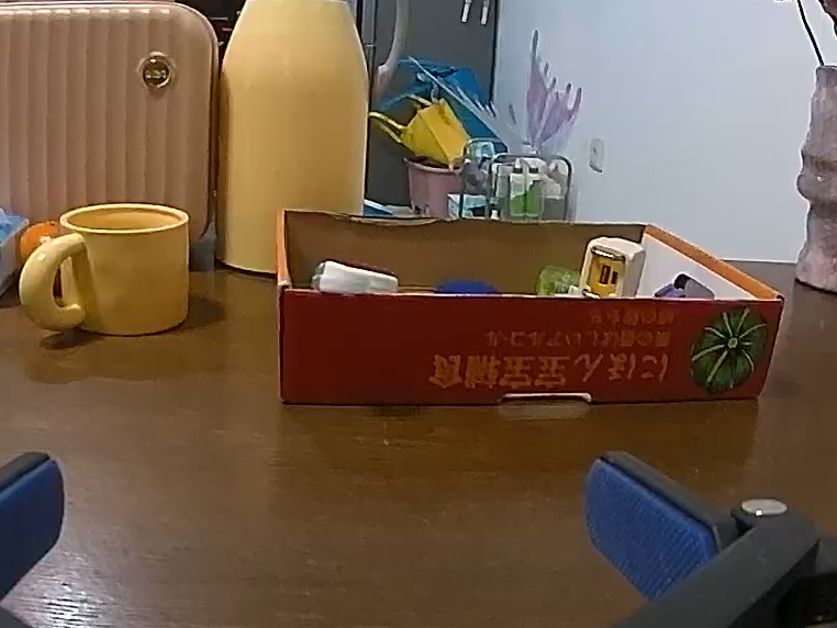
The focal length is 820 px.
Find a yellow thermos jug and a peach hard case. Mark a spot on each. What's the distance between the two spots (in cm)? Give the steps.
Yellow thermos jug: pixel (294, 103), depth: about 70.8 cm
Peach hard case: pixel (51, 119), depth: about 68.8 cm
Difference across the image: about 21.5 cm
Depth difference = 70.8 - 68.8 = 2.0 cm
Straight-line distance = sqrt(difference across the image^2 + depth difference^2) = sqrt(21.5^2 + 2.0^2) = 21.6 cm
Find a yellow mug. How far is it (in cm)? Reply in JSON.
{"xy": [116, 267], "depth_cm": 55.6}
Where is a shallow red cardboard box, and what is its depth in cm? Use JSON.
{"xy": [523, 366], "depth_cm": 47.6}
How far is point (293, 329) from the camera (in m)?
0.461
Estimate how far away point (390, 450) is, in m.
0.429
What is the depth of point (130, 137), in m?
0.700
